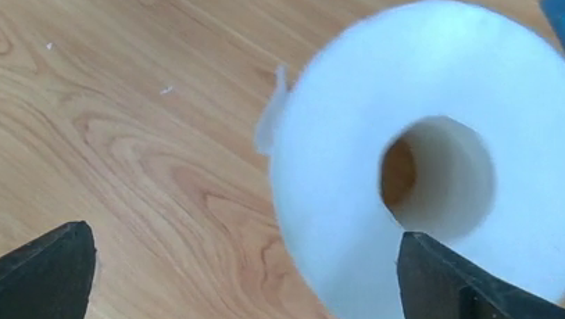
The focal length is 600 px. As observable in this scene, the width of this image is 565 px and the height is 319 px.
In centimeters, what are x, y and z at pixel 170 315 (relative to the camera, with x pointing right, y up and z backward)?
(-5.8, -8.1, -30.5)

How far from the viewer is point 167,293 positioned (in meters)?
0.305

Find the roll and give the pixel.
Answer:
(443,171)

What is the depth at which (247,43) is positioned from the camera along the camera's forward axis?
0.302 m

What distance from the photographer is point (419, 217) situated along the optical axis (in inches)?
8.99

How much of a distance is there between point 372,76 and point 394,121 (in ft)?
0.051

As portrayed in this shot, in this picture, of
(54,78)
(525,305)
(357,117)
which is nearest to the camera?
(525,305)

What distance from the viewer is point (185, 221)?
0.304 m

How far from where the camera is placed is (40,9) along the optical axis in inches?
11.85

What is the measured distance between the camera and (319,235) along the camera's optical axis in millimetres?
188

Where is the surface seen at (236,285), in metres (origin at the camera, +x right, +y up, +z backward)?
(-0.024, -0.065, -0.305)

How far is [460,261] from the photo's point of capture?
0.379ft

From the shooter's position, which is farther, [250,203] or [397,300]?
[250,203]

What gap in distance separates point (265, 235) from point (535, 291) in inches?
5.70

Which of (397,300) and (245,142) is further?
(245,142)

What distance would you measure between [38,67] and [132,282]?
0.121 meters

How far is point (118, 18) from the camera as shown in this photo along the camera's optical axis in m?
0.302

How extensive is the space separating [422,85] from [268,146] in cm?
12.7
